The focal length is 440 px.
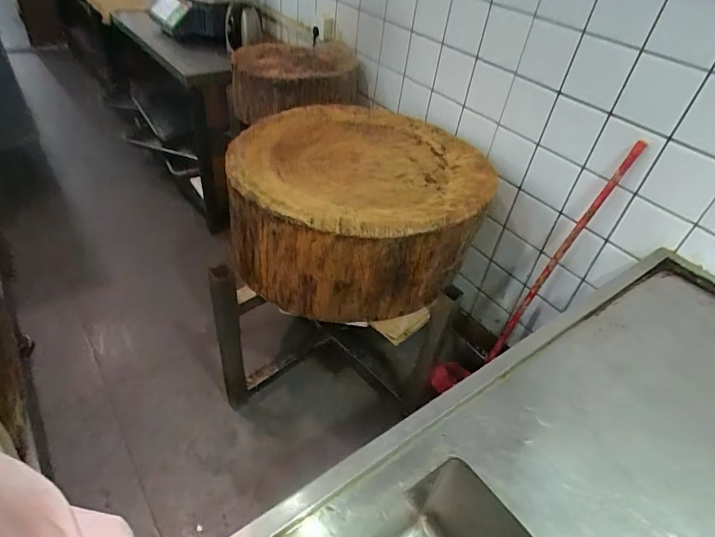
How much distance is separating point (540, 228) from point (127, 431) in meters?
1.589

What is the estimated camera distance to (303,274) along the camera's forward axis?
109.4 cm

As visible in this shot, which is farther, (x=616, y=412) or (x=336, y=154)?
(x=336, y=154)

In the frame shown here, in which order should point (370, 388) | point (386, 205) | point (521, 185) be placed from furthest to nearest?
point (370, 388) > point (521, 185) > point (386, 205)

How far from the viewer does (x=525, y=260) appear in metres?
1.515

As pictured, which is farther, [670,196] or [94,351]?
[94,351]

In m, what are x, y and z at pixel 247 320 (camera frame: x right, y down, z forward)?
(-0.431, 0.206, 1.723)

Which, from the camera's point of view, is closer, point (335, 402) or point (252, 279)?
point (252, 279)

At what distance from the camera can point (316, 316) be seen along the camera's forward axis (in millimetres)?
1212

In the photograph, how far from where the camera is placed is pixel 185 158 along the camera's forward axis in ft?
8.299

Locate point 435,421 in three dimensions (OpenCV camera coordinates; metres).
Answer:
(0.125, 0.245, 0.701)

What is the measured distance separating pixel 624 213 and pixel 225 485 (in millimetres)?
1425

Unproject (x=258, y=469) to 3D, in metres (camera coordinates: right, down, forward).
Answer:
(-0.316, 0.642, 1.402)

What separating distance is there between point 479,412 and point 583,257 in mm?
782

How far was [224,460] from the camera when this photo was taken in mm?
1410

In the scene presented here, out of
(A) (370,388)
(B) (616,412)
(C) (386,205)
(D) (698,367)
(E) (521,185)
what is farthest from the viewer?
(A) (370,388)

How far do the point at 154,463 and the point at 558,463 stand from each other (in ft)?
4.290

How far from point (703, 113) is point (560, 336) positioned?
62.6 centimetres

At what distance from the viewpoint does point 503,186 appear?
56.69 inches

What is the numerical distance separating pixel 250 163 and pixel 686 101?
102.7 centimetres

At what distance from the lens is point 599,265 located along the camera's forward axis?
1295 mm

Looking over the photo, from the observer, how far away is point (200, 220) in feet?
7.810

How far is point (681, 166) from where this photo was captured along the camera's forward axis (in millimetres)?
1079
